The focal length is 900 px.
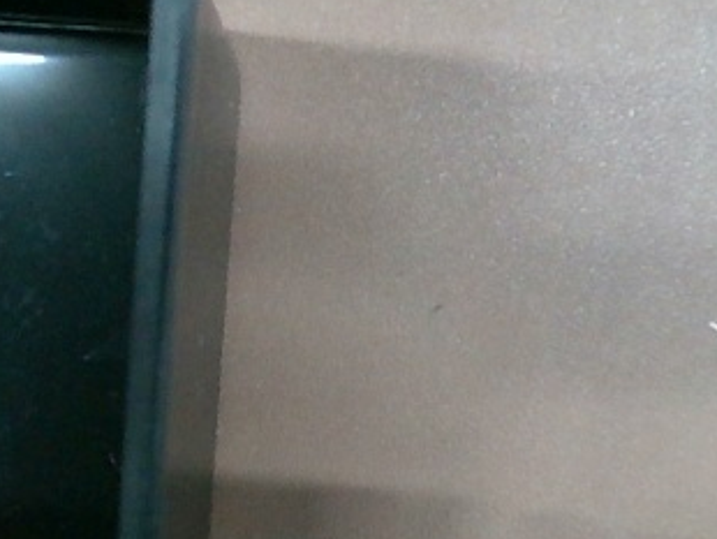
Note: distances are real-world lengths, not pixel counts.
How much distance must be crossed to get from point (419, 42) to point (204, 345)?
3.21 inches

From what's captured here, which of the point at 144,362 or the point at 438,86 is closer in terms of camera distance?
the point at 144,362

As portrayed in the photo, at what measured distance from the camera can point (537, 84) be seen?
0.598ft

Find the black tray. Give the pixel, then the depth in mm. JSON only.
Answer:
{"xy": [151, 288], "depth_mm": 89}

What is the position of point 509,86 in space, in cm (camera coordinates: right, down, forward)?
(3.0, -3.7, 18.2)

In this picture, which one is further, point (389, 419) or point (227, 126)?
point (389, 419)

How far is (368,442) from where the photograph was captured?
192 millimetres

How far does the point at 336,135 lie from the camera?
18.4cm

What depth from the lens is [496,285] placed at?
0.188 meters

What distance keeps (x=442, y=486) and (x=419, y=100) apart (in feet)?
0.267

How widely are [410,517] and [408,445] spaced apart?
0.053 ft

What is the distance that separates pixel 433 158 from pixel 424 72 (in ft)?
0.057

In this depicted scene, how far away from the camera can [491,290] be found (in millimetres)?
188

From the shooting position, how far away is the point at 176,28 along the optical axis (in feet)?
0.278

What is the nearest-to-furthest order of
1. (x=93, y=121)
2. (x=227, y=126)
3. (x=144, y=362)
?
(x=144, y=362)
(x=227, y=126)
(x=93, y=121)

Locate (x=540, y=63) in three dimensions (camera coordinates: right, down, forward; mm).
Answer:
(36, -41, 182)

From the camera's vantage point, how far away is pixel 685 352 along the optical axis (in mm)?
189

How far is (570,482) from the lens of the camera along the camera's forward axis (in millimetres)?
193
